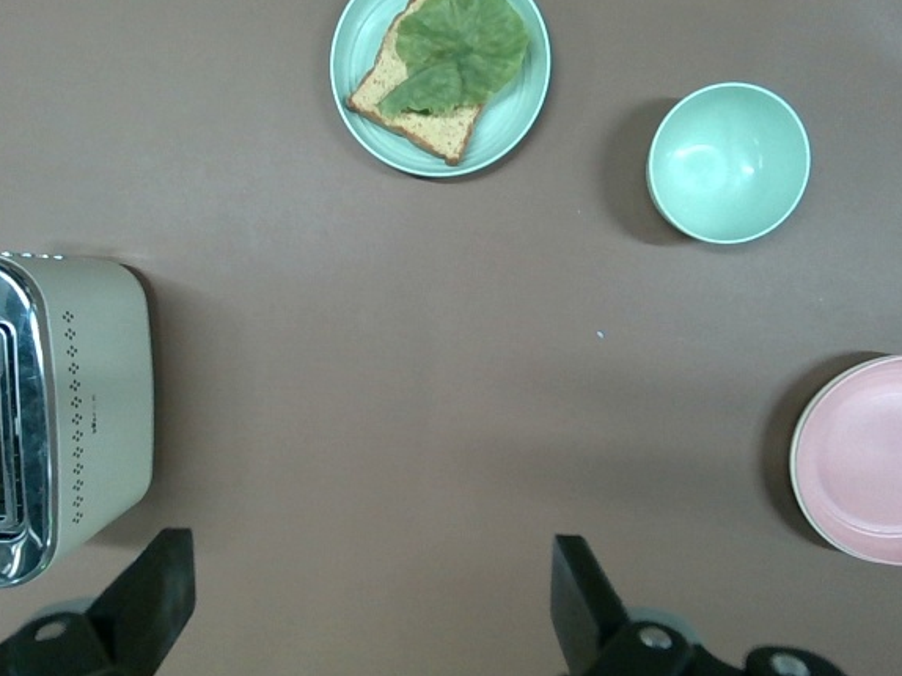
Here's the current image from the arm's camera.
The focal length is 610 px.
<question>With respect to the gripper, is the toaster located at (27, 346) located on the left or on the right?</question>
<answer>Left!</answer>
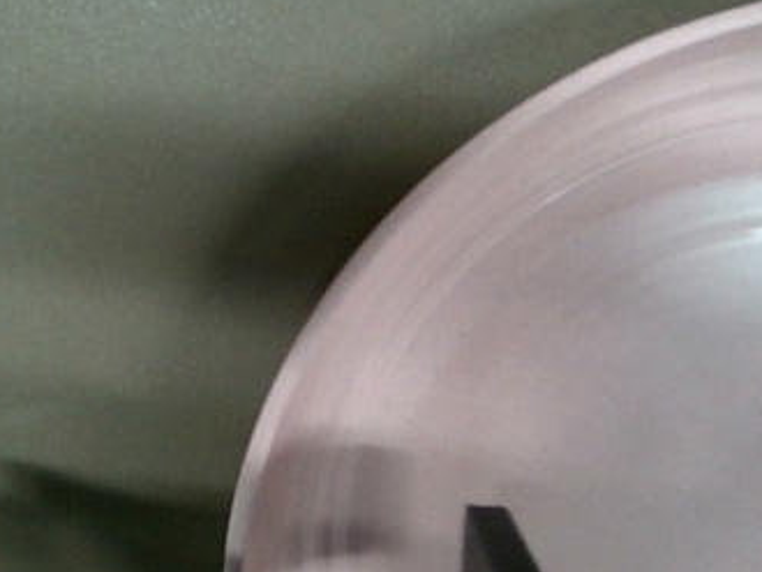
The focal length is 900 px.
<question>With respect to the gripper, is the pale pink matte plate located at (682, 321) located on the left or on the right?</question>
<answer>Right!</answer>
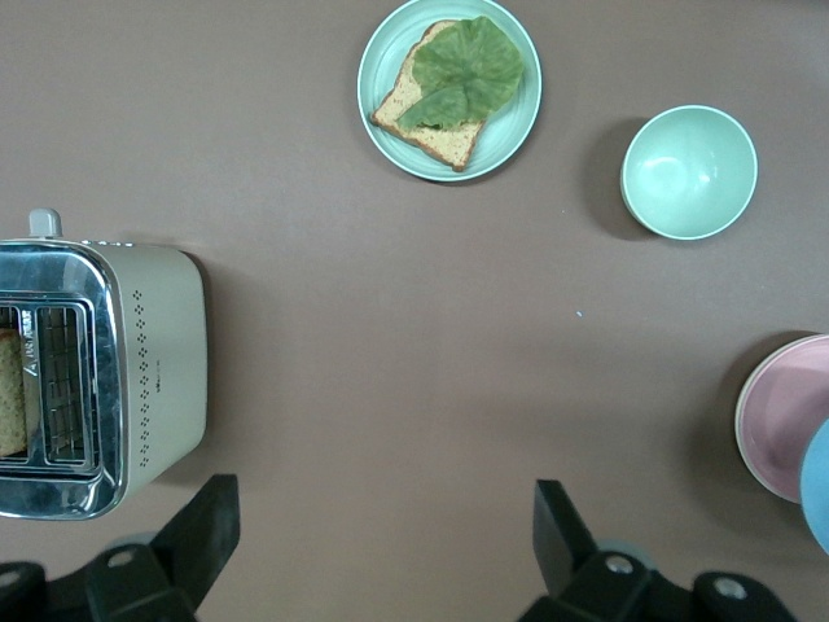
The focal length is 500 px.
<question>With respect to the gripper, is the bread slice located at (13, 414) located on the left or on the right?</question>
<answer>Left!</answer>
